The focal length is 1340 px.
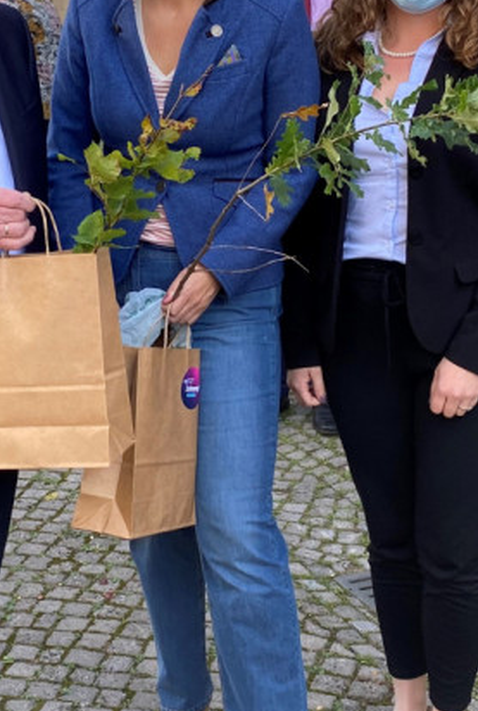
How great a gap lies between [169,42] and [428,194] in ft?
2.15

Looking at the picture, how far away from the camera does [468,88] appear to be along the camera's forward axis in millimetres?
2626

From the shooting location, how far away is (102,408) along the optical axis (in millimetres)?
2540

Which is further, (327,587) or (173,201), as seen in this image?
(327,587)

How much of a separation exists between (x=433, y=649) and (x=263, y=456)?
0.68 metres

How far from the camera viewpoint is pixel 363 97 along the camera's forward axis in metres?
2.77

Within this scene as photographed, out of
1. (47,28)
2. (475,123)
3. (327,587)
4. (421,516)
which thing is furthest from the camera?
(47,28)

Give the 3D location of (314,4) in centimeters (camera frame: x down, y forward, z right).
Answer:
(-151, 569, 33)

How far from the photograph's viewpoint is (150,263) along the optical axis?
9.52ft

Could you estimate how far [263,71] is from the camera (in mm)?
2834

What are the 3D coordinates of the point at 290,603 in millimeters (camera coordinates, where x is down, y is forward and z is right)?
(550, 3024, 114)

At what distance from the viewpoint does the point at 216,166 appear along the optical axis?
2863mm

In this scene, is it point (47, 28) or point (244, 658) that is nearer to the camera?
point (244, 658)

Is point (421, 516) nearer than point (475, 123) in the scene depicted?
No

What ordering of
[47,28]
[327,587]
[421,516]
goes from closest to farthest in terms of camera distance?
[421,516] → [327,587] → [47,28]

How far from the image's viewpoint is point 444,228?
115 inches

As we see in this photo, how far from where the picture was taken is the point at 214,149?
2.85 meters

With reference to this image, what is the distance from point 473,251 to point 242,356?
0.56 metres

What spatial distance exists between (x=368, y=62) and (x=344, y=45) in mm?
310

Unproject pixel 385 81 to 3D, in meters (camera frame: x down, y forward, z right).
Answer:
(-0.62, 3.01, 0.33)

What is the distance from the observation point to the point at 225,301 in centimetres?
288

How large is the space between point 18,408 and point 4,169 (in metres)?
0.56

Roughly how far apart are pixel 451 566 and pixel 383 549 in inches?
9.0
